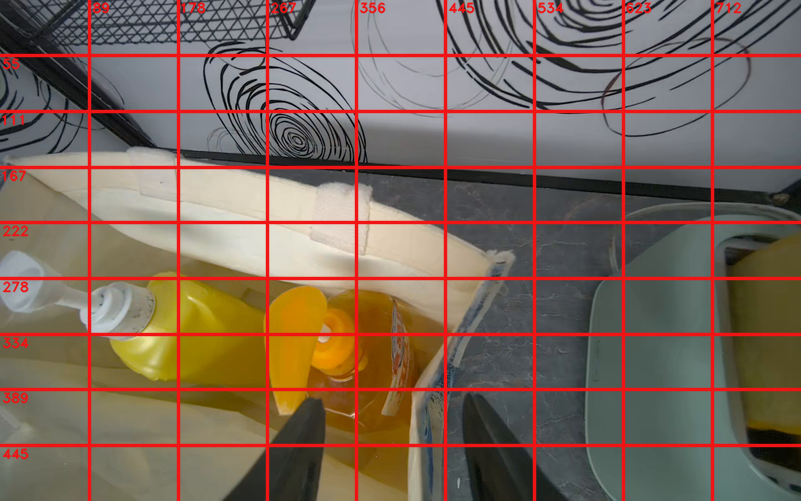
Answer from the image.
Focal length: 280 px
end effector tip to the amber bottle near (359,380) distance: 9.0 cm
